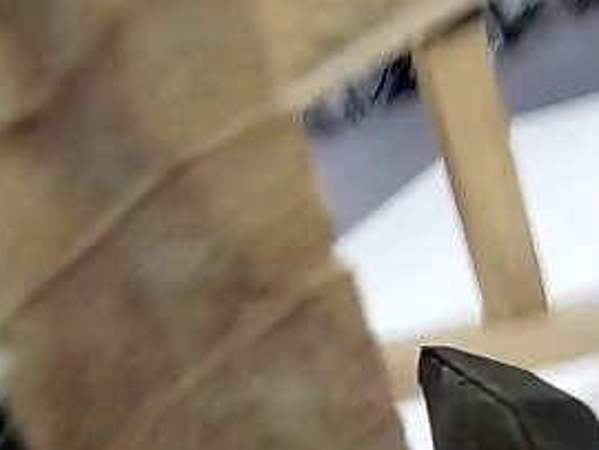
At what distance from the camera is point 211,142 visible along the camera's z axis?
0.214 ft

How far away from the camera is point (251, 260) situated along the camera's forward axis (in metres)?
0.07

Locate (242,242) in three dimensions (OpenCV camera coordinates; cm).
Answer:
(-0.5, 0.2, 6.5)

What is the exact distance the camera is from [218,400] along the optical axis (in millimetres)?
62

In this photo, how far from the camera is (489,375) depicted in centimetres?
7.8

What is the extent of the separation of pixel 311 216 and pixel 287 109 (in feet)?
0.03

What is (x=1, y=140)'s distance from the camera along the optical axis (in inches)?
2.40

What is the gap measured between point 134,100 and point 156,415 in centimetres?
2.9

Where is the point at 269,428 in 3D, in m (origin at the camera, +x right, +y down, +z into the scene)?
(-0.003, 0.020, 0.063)

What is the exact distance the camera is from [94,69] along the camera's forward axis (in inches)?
2.49

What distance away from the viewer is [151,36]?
6.5 centimetres

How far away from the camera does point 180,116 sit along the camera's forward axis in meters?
0.07

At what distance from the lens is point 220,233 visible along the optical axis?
0.06 m

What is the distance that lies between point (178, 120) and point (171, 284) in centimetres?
1.5

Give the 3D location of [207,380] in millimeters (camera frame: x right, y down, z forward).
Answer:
(-9, 15, 62)
